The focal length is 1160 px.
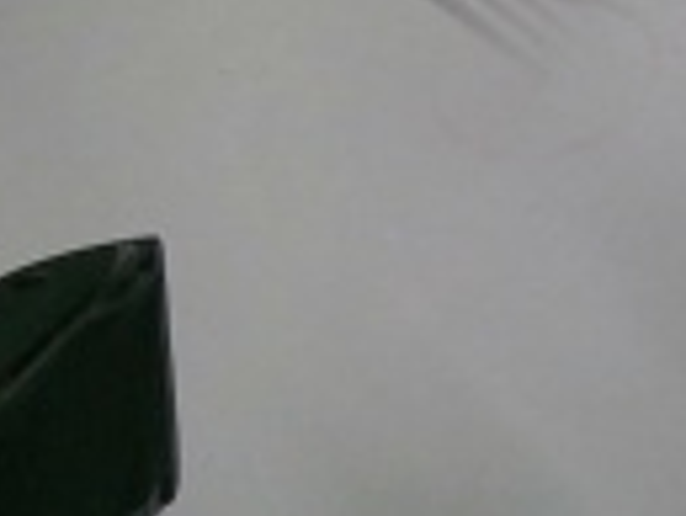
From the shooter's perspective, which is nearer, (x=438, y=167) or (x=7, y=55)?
(x=438, y=167)

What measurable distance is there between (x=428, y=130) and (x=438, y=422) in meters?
0.06

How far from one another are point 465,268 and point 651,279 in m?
0.03

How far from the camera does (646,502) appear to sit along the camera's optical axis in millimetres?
139

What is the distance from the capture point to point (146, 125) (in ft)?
0.70

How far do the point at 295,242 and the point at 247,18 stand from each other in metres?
0.06

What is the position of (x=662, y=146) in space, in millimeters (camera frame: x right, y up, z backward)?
(49, 17, -173)

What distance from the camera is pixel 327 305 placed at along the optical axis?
17.4 cm

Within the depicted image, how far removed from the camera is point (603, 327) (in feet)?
0.51

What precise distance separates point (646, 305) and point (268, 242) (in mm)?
61

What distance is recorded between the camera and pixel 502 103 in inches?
7.45

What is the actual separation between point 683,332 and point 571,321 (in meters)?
0.02

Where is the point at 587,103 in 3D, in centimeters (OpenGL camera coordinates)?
(4.0, 2.5, -18.3)

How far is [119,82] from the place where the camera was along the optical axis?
0.22m

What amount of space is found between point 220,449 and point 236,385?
0.033 feet

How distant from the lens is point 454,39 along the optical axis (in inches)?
7.99

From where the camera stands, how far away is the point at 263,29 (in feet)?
0.72

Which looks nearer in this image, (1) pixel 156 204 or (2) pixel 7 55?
(1) pixel 156 204

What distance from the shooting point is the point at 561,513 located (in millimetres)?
142

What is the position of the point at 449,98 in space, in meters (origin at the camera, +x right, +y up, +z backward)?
(0.018, 0.027, -0.194)
